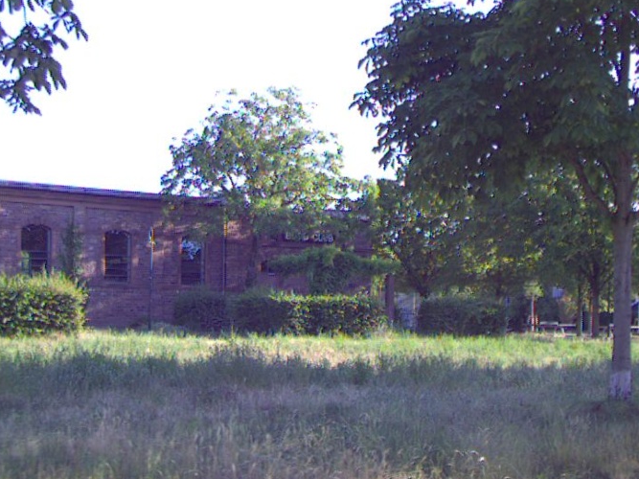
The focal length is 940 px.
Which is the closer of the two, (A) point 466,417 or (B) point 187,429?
(B) point 187,429

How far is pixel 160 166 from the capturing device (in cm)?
4654

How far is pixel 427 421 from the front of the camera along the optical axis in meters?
7.95

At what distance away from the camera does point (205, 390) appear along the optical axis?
367 inches

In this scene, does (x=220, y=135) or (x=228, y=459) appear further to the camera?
(x=220, y=135)

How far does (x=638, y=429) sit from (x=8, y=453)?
6174mm

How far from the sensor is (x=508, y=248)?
56.9 meters

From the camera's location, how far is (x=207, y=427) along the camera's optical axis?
732cm

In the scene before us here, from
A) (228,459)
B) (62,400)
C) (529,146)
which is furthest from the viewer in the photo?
(529,146)

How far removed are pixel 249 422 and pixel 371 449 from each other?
1.07m

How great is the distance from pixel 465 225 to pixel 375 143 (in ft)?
152

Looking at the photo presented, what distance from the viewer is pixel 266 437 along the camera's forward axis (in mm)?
6938

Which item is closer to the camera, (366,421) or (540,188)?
(366,421)

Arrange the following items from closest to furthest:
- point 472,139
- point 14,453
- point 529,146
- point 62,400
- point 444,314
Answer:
point 14,453
point 62,400
point 472,139
point 529,146
point 444,314

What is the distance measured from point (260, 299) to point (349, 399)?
29.0 metres

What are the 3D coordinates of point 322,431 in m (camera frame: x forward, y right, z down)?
(7.42, 0.02, 1.47)

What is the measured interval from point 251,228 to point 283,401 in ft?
133

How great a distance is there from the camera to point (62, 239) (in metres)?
46.2

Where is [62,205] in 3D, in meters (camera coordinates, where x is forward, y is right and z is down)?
(46.29, -12.75, -1.62)

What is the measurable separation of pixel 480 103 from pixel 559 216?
38540 mm

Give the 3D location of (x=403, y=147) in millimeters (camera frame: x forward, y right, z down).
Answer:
(10345, 887, -945)

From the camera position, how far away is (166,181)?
1881 inches

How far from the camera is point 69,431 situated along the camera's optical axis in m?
7.01
